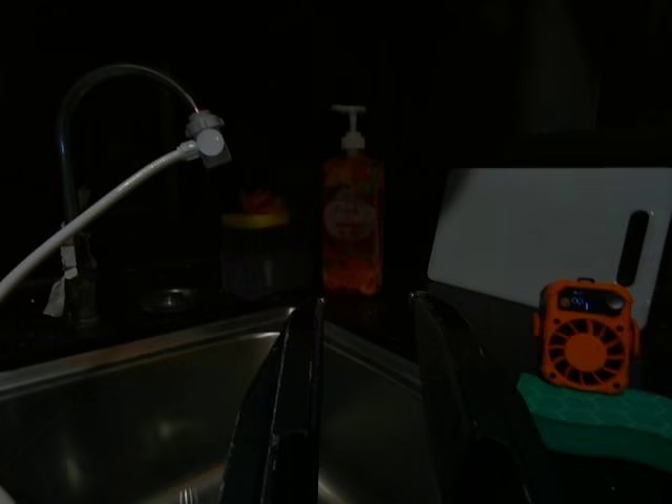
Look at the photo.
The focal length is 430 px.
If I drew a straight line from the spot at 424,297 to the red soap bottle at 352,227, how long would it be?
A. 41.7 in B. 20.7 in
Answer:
B.
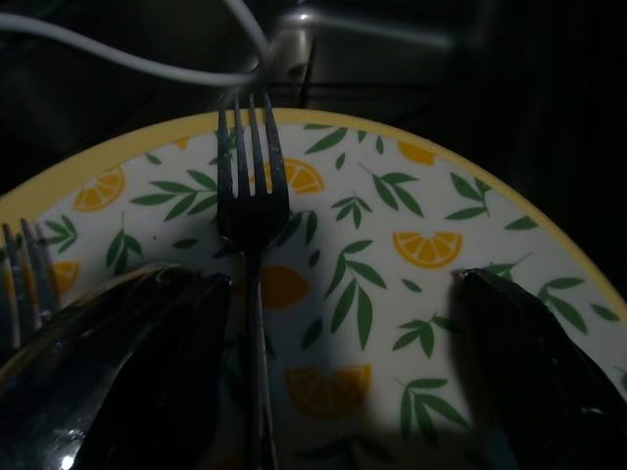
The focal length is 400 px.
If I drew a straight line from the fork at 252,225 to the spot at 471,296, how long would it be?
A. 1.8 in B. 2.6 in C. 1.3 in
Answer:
B.
